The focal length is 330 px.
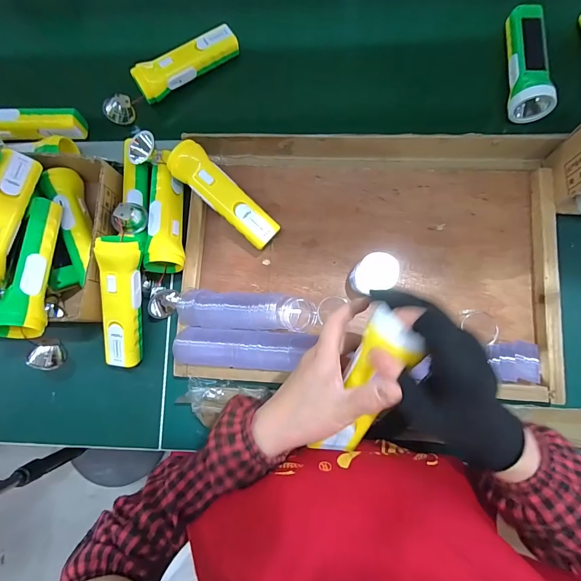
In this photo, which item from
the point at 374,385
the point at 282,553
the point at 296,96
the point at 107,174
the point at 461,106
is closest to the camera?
the point at 282,553

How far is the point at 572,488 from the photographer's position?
10.25 inches

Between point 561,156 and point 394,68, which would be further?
point 394,68

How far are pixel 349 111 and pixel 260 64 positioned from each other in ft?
0.59

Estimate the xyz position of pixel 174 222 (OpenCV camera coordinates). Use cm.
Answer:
(-15.3, -9.0, 43.0)

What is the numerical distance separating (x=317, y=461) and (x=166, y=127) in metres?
0.55

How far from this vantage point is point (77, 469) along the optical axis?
114.5 cm

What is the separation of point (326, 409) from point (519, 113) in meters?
0.50

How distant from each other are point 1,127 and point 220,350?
458 mm

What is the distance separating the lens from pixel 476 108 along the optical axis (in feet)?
1.76

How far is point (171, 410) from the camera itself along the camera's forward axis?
17.52 inches

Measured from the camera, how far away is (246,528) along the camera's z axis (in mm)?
223

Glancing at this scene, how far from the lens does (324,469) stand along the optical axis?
265 mm

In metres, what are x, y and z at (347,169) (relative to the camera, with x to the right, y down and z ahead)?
(0.079, -0.171, 0.467)

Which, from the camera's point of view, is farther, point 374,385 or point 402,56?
point 402,56

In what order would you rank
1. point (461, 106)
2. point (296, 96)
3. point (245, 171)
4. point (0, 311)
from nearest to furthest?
1. point (0, 311)
2. point (245, 171)
3. point (461, 106)
4. point (296, 96)

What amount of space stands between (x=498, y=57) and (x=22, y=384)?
33.54 inches

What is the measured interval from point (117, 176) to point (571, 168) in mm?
575

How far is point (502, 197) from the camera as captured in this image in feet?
1.50

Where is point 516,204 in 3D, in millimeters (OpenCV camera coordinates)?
(307, -117, 456)

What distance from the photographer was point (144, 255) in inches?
16.07

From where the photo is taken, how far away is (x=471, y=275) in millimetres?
448

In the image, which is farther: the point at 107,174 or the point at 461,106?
the point at 461,106
